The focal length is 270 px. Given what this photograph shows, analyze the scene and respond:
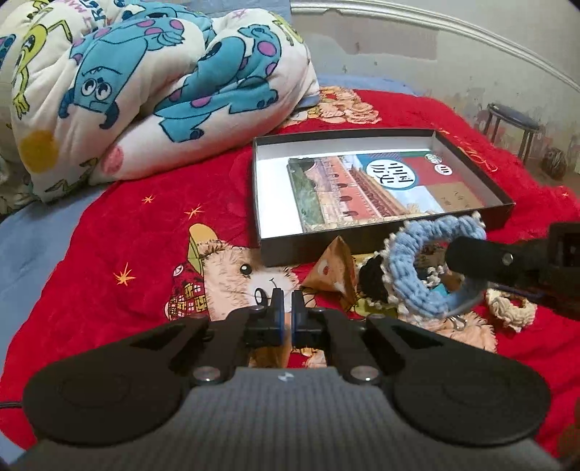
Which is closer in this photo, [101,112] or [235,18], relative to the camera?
[101,112]

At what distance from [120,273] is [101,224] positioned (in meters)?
0.102

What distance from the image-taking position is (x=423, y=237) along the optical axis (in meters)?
0.139

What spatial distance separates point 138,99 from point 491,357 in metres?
0.497

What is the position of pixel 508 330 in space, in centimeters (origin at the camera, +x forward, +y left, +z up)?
(17.4, -20.6, -9.3)

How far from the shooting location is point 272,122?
457mm

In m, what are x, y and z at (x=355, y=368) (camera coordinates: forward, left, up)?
(0.062, -0.018, -0.036)

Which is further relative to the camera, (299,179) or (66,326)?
(299,179)

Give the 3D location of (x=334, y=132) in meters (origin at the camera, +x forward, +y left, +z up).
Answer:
(0.400, -0.075, 0.154)

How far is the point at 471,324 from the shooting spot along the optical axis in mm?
191

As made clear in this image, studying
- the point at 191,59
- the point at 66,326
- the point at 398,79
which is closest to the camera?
the point at 66,326

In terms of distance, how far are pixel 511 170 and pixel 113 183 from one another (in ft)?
2.427

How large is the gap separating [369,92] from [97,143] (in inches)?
27.31

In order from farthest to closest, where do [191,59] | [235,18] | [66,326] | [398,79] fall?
1. [398,79]
2. [235,18]
3. [191,59]
4. [66,326]

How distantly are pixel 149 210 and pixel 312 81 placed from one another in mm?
481

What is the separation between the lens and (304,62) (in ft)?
1.563

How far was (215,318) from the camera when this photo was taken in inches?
8.84

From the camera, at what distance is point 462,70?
101.7 centimetres

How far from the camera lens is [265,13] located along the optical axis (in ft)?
1.401

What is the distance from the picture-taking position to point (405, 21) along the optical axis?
2.866ft

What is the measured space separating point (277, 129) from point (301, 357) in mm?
427

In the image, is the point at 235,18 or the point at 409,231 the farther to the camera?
the point at 235,18

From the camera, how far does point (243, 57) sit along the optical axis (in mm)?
376
